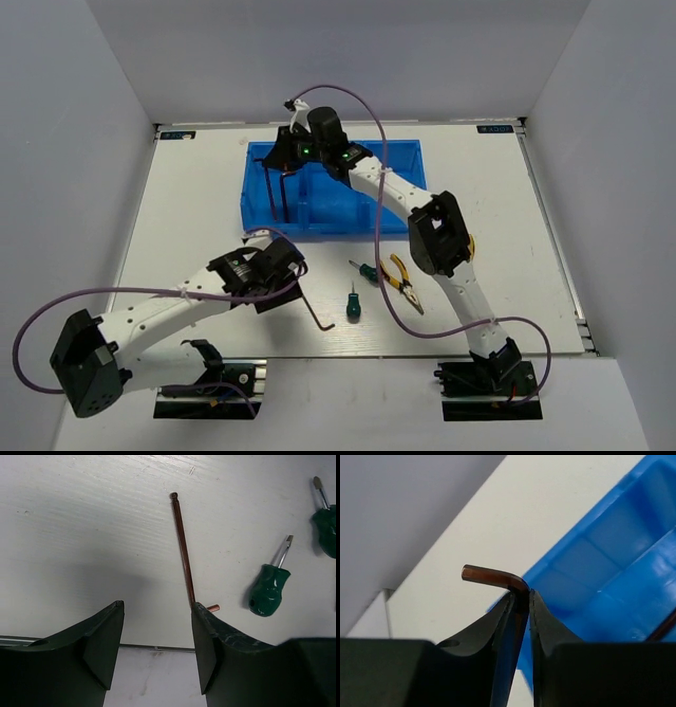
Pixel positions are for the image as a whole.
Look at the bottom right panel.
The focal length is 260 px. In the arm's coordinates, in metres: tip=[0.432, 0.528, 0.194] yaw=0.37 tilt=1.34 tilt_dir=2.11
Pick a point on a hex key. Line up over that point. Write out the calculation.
Hex key: pixel (484, 574)
Where the gripper would land: (522, 597)
Offset right in the picture ≈ 0.001 m
Offset up in the picture ≈ 0.004 m
Picture right, in the arm's axes = (cos(yaw), sin(yaw)) = (cos(0.37), sin(0.37)) = (0.932, 0.362)
Picture up, in the arm's axes = (-sin(yaw), cos(yaw)) = (-0.362, 0.932)
Move = offset right × picture right + offset up × picture up = 0.001 × (0.932, 0.362) + 0.004 × (-0.362, 0.932) = (-0.001, 0.004) m
Goal = tip + move = (0.432, 0.528) + (-0.001, 0.004) = (0.431, 0.532) m
Distance to move = √((-0.001)² + 0.004²) = 0.004 m
Lined up before the move (within 0.02 m)? 0.004 < 0.02, so yes
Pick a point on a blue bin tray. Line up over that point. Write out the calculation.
Blue bin tray: pixel (599, 549)
Where the gripper would land: (522, 597)
Offset right in the picture ≈ 0.018 m
Offset up in the picture ≈ 0.062 m
Picture right, in the arm's axes = (cos(yaw), sin(yaw)) = (cos(0.37), sin(0.37)) = (0.932, 0.362)
Picture up, in the arm's axes = (-sin(yaw), cos(yaw)) = (-0.362, 0.932)
Move = offset right × picture right + offset up × picture up = 0.018 × (0.932, 0.362) + 0.062 × (-0.362, 0.932) = (-0.006, 0.064) m
Goal = tip + move = (0.432, 0.528) + (-0.006, 0.064) = (0.426, 0.592) m
Distance to move = √((-0.006)² + 0.064²) = 0.064 m
Lined up before the move (within 0.02 m)? 0.064 ≥ 0.02, so no
